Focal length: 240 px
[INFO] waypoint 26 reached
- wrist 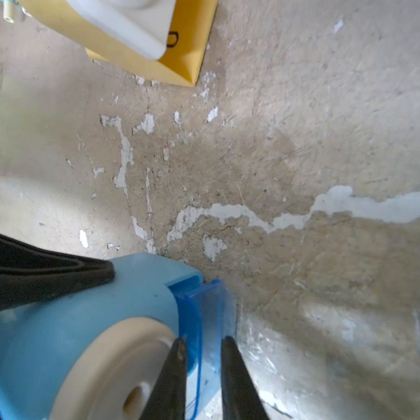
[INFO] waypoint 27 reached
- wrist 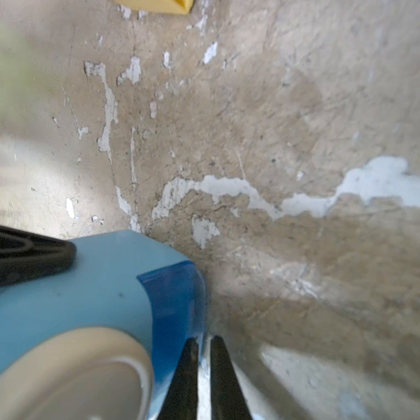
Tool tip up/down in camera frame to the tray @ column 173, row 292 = up
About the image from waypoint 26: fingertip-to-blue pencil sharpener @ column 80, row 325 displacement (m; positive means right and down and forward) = (-0.043, -0.017, -0.004)
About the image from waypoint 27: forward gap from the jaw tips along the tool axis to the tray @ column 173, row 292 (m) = 0.007
